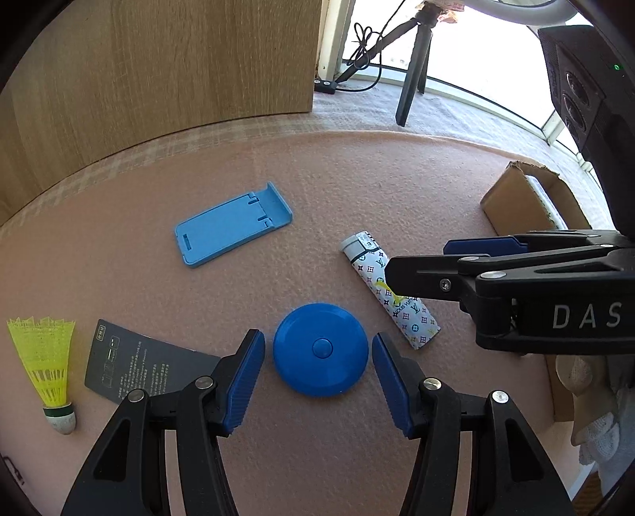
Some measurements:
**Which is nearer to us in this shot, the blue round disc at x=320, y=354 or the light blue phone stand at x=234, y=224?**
It's the blue round disc.

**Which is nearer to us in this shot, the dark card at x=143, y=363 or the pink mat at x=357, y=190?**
It's the dark card.

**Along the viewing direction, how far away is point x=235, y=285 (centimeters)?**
14.1 centimeters.

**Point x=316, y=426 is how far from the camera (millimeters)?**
Depth: 112 millimeters.

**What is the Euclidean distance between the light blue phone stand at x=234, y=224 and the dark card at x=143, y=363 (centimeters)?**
My estimate is 10.9 centimeters.

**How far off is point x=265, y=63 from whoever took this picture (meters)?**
About 0.176 meters.

